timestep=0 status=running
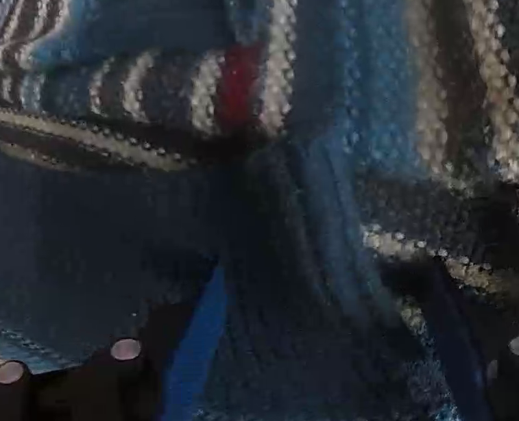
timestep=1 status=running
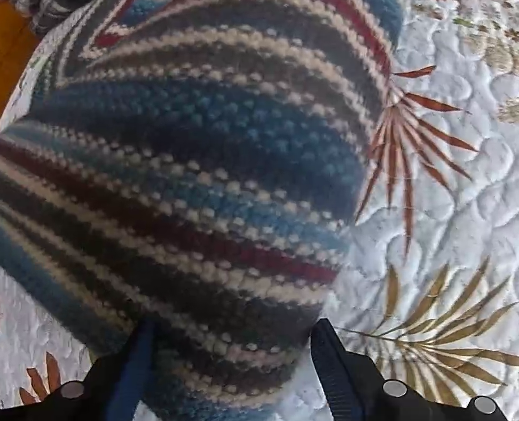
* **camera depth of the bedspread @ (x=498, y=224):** 12.3 centimeters
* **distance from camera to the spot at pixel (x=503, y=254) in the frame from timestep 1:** 11.9 centimeters
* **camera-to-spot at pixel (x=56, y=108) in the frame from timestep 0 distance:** 15.9 centimeters
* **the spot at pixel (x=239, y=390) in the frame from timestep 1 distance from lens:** 11.0 centimeters
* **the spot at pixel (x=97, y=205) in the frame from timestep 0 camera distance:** 15.5 centimeters
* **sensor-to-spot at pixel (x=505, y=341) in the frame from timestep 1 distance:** 10.7 centimeters
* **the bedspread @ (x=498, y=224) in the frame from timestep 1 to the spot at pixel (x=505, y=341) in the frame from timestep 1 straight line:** 5.2 centimeters
